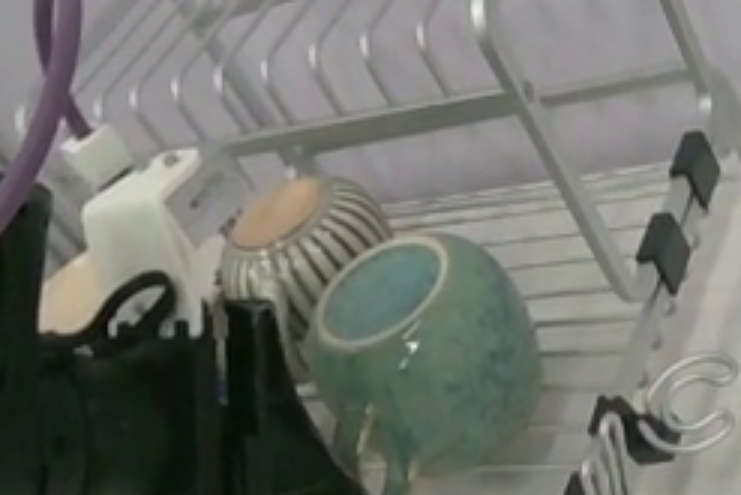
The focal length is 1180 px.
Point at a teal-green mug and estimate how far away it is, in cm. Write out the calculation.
Position in the image: (421, 346)
Opposite edges: (366, 256), (474, 466)
Size in pixels = √((474 − 366)² + (466 − 256)²) = 236 px
True size ≈ 11.6 cm
Distance from the camera = focal length × true size ÷ size in pixels = 1180 × 11.6 ÷ 236 = 58.0 cm
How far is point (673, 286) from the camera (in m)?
0.560
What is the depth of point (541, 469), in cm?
60.6
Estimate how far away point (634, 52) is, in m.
0.675
